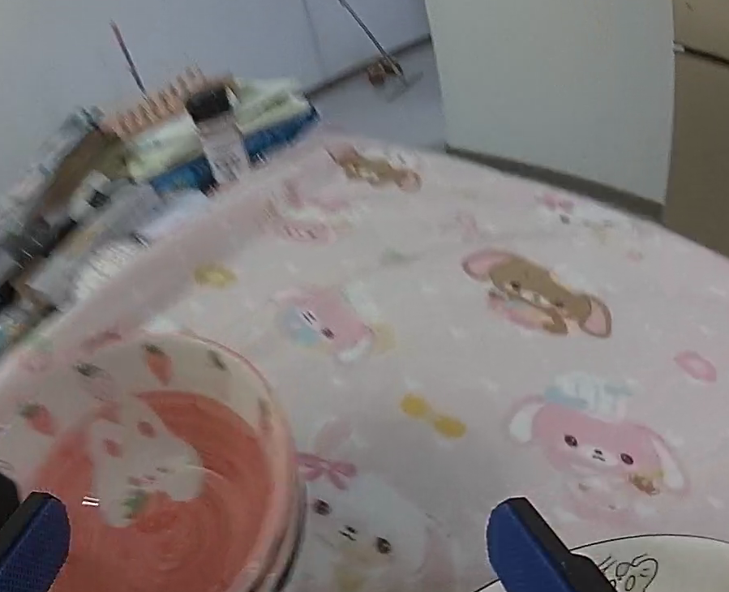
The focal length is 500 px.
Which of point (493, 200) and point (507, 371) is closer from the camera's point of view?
point (507, 371)

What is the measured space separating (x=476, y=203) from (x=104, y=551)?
0.34 m

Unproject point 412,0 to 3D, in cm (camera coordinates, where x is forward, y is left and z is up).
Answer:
(324.1, -44.6, 219.7)

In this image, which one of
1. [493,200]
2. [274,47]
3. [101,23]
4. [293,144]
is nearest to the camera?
[493,200]

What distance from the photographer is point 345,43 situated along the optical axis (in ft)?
9.83

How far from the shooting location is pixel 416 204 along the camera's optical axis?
38.5 centimetres

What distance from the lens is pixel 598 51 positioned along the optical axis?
1341 mm

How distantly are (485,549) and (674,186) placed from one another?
1.10 metres

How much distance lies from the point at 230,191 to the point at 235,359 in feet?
0.91

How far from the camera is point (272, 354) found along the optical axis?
281 mm

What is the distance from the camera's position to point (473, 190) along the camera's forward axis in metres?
0.39

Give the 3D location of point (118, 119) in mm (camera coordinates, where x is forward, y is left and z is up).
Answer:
(464, 252, 197)

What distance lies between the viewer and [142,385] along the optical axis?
0.576 feet

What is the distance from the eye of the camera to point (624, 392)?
228 millimetres

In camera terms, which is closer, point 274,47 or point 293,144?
point 293,144

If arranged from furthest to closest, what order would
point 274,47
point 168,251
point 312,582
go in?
point 274,47, point 168,251, point 312,582

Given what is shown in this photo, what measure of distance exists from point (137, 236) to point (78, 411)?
0.829 ft

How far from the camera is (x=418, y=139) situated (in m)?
2.26

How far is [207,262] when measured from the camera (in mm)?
363

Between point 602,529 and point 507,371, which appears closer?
point 602,529

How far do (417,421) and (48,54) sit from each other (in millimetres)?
2304

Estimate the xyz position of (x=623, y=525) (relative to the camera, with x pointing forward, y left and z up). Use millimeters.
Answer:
(175, -115, -91)

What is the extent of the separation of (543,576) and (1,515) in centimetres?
13.3
